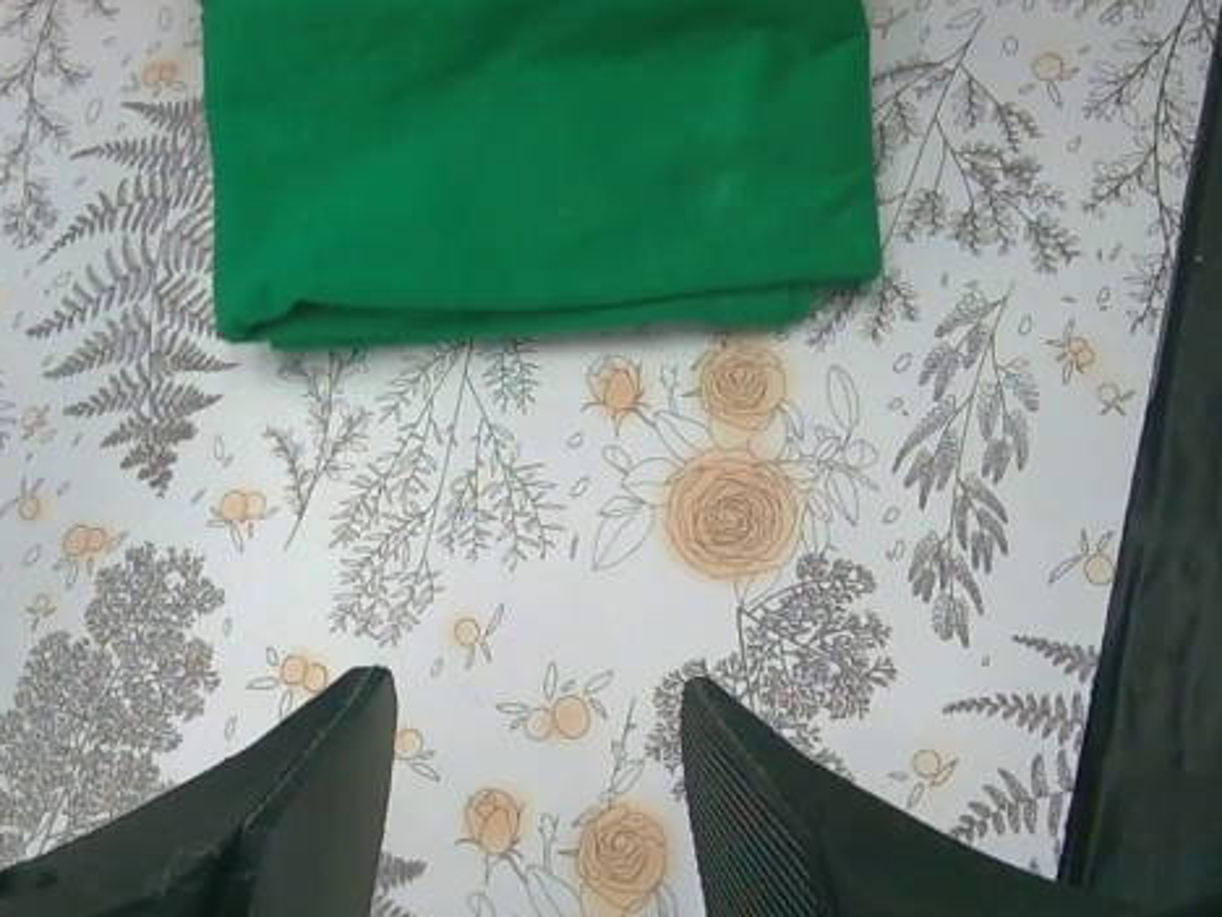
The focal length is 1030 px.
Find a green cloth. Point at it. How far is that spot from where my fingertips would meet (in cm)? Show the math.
Where the fingertips would meet: pixel (528, 695), depth ~ 14.9 cm
Green cloth: pixel (481, 131), depth ~ 30.9 cm
Forward = object depth - fingertip depth = 30.9 - 14.9 = 16.0 cm
Right of the fingertips ~ -1.6 cm
Down from the fingertips ~ -15.1 cm
Total distance = sqrt(forward**2 + right**2 + down**2) = sqrt(16.0**2 + (-1.6)**2 + (-15.1)**2) = 22.1 cm
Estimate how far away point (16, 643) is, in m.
0.352
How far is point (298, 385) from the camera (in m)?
0.348
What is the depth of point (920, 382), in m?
0.306
